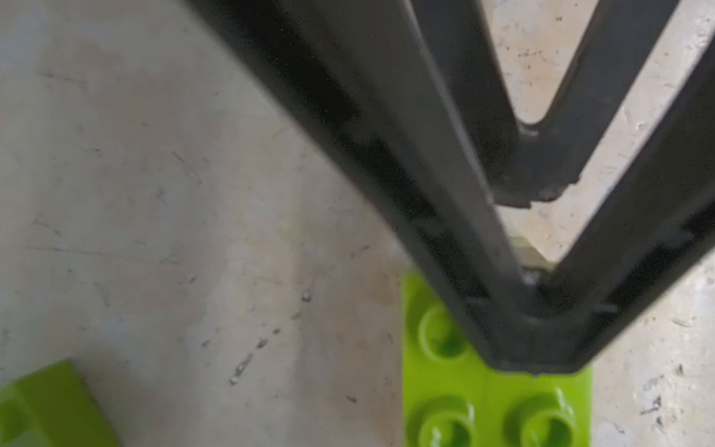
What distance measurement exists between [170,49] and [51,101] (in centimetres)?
3.6

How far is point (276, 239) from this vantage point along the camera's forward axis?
158 millimetres

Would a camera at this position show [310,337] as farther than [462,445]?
Yes

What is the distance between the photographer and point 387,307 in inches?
6.02

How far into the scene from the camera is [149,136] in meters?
0.163

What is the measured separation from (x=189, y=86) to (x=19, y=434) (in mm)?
93

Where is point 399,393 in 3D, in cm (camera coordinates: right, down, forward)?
(1.4, 4.7, 15.4)

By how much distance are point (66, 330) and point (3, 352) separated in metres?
0.019

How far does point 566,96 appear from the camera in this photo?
0.084 meters

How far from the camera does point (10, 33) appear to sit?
169 mm

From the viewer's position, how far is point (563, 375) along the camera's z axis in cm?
7.3

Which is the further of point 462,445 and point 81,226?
point 81,226

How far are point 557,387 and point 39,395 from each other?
14.0 cm

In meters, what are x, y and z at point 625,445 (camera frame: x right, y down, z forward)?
(0.080, 0.062, 0.142)

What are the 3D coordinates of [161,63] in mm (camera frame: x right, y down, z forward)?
(-53, -43, 161)

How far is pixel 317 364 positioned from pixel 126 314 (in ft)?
0.183

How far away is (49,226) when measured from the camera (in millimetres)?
171

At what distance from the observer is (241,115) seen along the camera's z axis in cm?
15.7

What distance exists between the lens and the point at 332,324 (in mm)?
157
